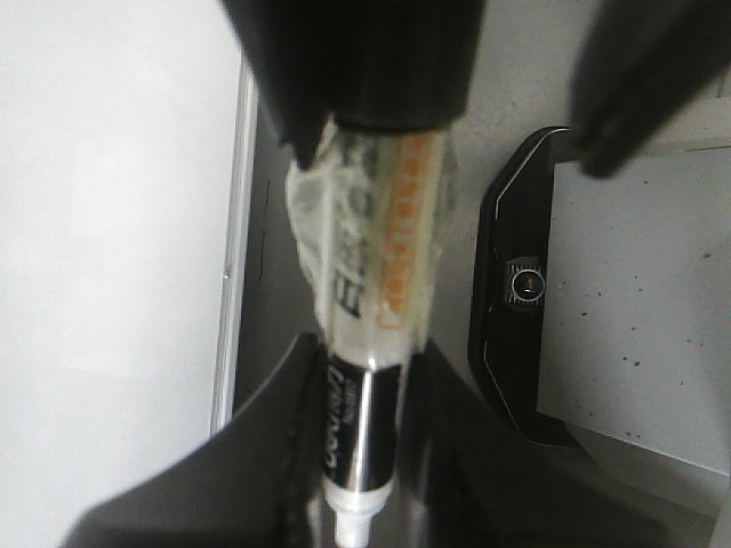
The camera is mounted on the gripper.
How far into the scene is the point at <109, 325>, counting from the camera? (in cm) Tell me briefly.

The depth of the point at <109, 325> is 32.1 centimeters.

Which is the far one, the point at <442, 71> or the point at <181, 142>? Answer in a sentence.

For the point at <442, 71> versus the point at <181, 142>, the deeper object is the point at <181, 142>.

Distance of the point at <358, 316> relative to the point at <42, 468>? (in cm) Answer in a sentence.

Between the point at <42, 468> and the point at <358, 316>, the distance is 28.7 centimeters.

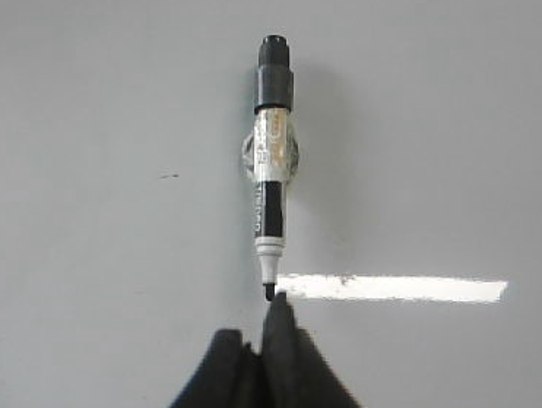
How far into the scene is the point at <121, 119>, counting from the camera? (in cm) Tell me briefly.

The depth of the point at <121, 119> is 38.4 centimeters.

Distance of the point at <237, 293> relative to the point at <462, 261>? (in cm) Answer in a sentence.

Between the point at <462, 261> and the point at <237, 293>, the distance is 12.0 centimeters.

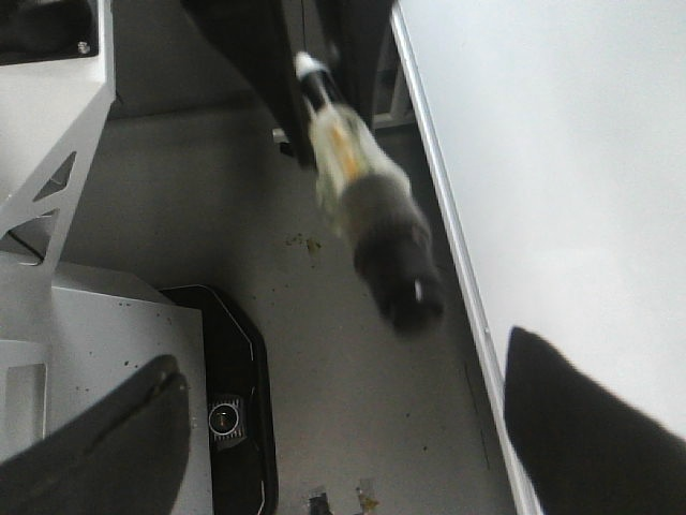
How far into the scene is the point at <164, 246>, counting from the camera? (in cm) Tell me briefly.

The depth of the point at <164, 246> is 114.4 centimeters.

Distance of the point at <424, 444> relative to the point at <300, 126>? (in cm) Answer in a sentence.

Between the point at <300, 126> and the point at <424, 444>, the distance is 96.0 centimeters.

